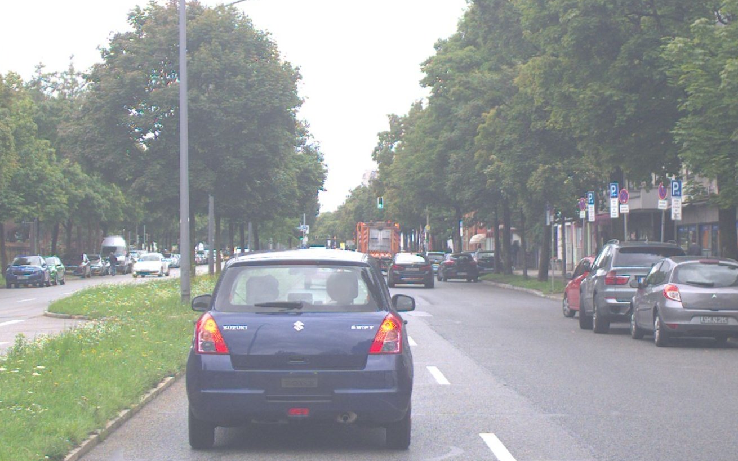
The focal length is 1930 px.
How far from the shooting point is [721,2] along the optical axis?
38.3m

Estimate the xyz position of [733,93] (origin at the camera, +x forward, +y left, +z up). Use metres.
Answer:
(33.70, -6.33, 2.36)

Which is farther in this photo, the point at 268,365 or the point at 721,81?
the point at 721,81

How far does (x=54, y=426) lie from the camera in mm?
13606

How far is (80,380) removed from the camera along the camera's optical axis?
17.4m

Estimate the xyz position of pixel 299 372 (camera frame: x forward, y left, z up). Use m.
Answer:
(13.50, 0.49, -0.99)

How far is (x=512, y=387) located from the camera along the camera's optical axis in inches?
862

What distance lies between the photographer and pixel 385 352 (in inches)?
535

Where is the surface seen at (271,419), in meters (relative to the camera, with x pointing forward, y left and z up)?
(13.41, 0.68, -1.30)

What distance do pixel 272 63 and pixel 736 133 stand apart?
21731 mm

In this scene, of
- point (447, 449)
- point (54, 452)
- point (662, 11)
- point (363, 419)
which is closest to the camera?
point (54, 452)

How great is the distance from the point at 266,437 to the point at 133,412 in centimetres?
260

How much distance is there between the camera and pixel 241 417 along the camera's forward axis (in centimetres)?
1347

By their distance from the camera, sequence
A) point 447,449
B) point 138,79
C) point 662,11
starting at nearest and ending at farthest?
point 447,449 → point 662,11 → point 138,79

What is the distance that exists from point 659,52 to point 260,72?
1929cm

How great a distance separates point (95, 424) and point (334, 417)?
6.94 ft

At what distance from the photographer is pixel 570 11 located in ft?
132

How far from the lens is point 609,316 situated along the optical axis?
1496 inches

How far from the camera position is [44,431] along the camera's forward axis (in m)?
13.3

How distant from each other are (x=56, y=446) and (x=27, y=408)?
6.52 ft

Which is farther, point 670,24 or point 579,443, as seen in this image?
point 670,24

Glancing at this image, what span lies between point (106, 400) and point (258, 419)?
9.86 feet
